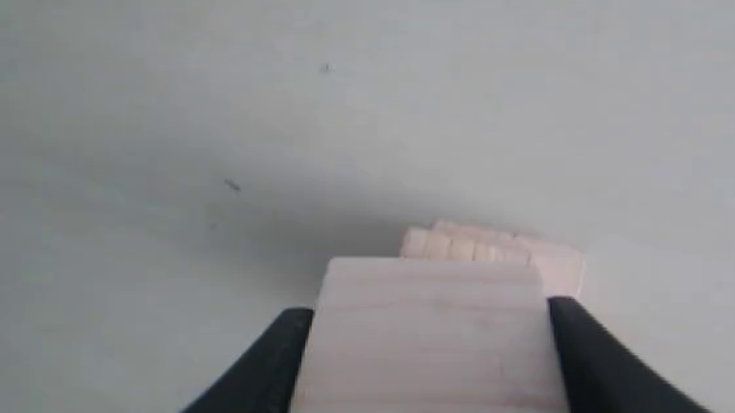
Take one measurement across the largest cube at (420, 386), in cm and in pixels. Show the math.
Real span ~ 4.2 cm
Endpoints: (296, 386), (562, 386)
Apparent span = 562 - 296 = 266 px
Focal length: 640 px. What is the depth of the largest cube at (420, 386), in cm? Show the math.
Depth = focal length * real span / apparent span = 640 * 4.2 / 266 = 10.1 cm
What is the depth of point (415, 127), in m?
0.435
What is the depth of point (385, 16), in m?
0.455
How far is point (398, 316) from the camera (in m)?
0.114
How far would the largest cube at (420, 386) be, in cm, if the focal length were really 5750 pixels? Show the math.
Depth = focal length * real span / apparent span = 5750 * 4.2 / 266 = 90.8 cm
